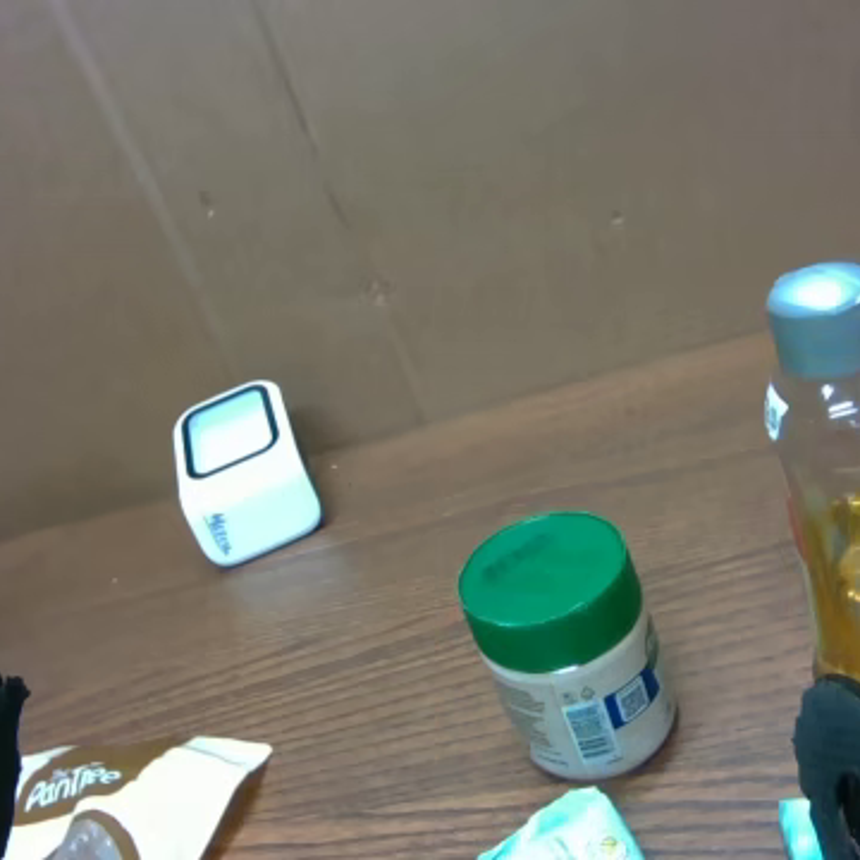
Prompt: Does the jar seen at (548, 586) fit in 14 centimetres of space side to side? Answer yes or no.
Response: yes

Prompt: How long is the jar seen at (548, 586) in cm? Reply in plain English.
Response: Based on the photo, the length of the jar seen at (548, 586) is estimated at 9.9 centimetres.

Prompt: What's the depth of the barcode seen at (591, 729) in this frame in cm? Reply in plain English.
Response: Relative to the camera, the barcode seen at (591, 729) sits at a depth of 27.9 centimetres.

Prompt: Estimate how far from the lens the jar seen at (548, 586) is. (in cm) Reply in plain English.
Response: The range from the camera to the jar seen at (548, 586) is 27.6 centimetres.

